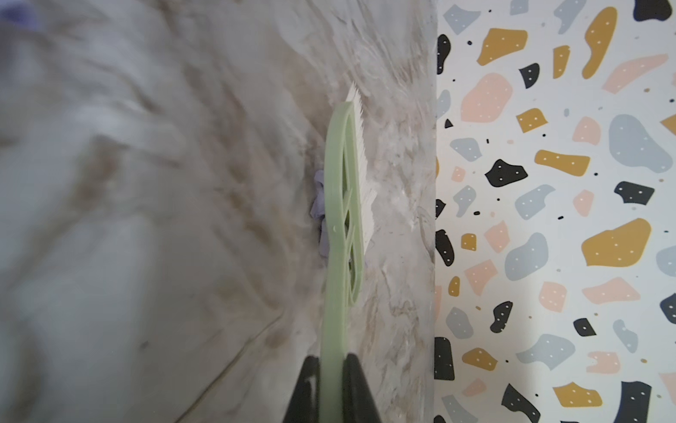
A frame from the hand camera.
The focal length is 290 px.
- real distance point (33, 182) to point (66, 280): 25 millimetres
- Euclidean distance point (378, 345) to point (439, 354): 225 millimetres
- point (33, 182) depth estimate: 70 millimetres
